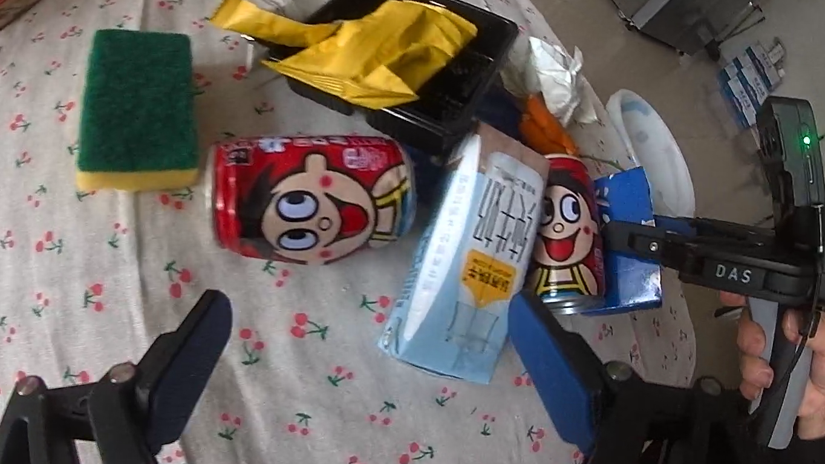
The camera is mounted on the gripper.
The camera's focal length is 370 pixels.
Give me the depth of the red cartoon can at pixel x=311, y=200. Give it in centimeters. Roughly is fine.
Maybe 15 cm.
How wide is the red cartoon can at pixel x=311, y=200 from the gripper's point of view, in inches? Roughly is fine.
Somewhere near 2 in.
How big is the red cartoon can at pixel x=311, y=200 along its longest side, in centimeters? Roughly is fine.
close to 8 cm
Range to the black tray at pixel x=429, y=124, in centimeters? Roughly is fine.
Its depth is about 16 cm.
